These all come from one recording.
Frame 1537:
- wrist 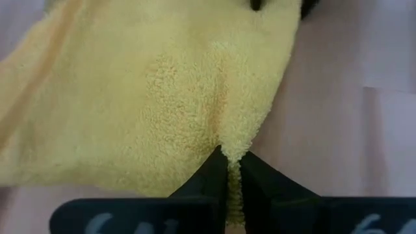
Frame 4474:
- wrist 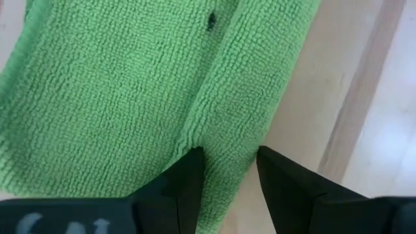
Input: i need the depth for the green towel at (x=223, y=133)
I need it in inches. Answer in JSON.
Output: {"answer_in": 3.8}
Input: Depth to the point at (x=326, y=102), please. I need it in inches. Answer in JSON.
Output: {"answer_in": 3.8}
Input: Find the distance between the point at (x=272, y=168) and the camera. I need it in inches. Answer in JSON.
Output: {"answer_in": 3.3}
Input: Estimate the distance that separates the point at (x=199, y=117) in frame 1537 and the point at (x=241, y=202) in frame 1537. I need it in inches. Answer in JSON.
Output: {"answer_in": 1.8}
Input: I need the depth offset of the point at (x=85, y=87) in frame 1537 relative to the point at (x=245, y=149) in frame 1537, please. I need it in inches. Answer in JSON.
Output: {"answer_in": 0.9}
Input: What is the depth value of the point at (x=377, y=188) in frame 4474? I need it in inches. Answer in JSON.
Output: {"answer_in": 4.1}
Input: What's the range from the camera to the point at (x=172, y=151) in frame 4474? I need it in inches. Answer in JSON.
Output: {"answer_in": 4.1}
